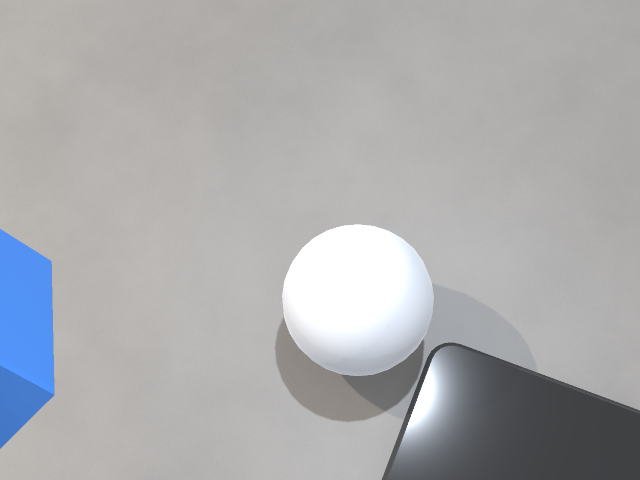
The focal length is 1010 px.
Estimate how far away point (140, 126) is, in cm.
44.7
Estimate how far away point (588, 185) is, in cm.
43.2
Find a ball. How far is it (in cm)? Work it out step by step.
Position in the image: (357, 300)
Opposite edges: (305, 353), (411, 246)
Size in pixels = sqrt((411 - 305)**2 + (353 - 246)**2) = 151 px
Physical size ~ 5.5 cm
Depth = focal length * physical size / size in pixels = 1010 * 5.5 / 151 = 36.8 cm
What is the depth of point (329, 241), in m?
0.365
